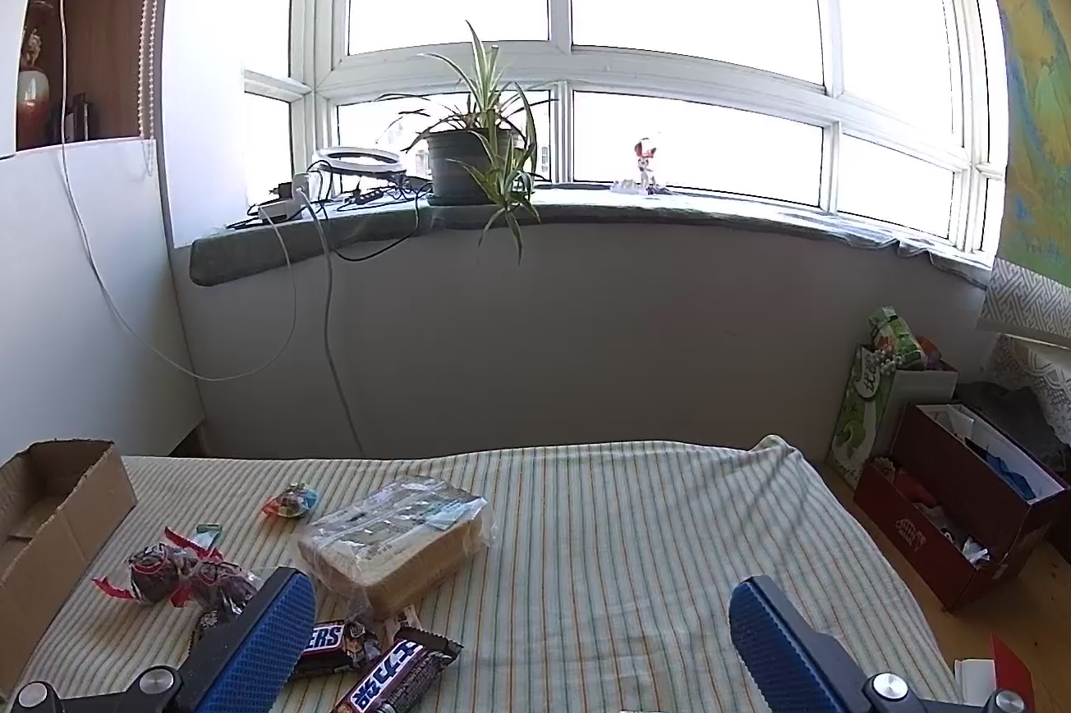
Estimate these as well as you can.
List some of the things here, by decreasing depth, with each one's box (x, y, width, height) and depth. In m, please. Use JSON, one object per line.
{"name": "cardboard box", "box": [829, 345, 129, 143], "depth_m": 0.707}
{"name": "potted green plant", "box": [411, 23, 127, 233], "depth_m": 0.640}
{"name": "colorful candy wrapper", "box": [261, 482, 58, 38], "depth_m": 0.364}
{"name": "green candy packet", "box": [190, 523, 33, 28], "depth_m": 0.339}
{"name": "plastic wrapped bread package", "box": [294, 476, 198, 144], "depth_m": 0.281}
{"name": "brown chocolate bar", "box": [292, 619, 89, 60], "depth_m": 0.248}

